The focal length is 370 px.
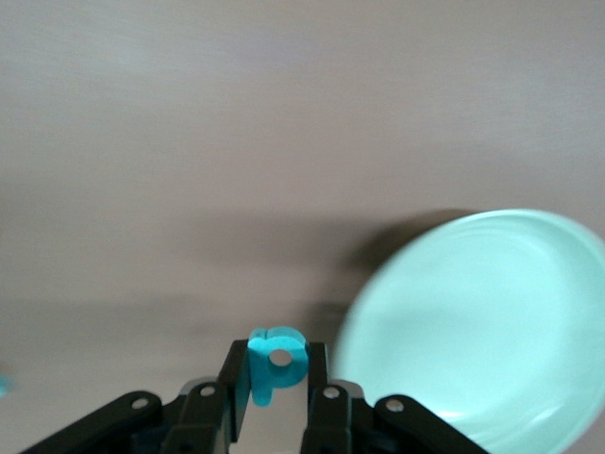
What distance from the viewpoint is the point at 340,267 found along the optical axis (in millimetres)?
236

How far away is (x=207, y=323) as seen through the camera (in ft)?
0.764

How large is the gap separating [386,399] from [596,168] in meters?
0.236

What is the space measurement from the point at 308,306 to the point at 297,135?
0.350 feet

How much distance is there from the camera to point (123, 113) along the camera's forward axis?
7.96 inches

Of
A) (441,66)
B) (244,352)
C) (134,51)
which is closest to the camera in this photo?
(244,352)

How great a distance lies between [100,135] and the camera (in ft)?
0.666

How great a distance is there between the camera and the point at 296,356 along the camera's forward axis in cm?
14.7

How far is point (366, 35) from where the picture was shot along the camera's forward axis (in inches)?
8.26

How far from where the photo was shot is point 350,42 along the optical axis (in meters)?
0.210

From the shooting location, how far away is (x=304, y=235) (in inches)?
9.01

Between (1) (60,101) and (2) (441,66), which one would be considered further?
(2) (441,66)

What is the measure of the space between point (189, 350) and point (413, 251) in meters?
0.152

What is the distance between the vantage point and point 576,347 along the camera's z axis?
0.260 metres

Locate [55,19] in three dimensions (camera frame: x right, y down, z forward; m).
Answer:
(-0.126, -0.105, 0.189)

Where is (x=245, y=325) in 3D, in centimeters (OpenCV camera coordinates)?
(-3.6, 6.3, 23.6)

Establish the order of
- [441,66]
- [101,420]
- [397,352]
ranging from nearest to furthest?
1. [101,420]
2. [441,66]
3. [397,352]

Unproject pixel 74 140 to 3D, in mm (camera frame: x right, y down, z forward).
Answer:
(-124, -47, 202)

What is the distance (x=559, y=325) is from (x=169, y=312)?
26.6 centimetres

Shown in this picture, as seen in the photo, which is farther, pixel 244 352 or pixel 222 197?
pixel 222 197

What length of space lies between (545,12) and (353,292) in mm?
205

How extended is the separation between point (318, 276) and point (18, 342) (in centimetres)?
18.4
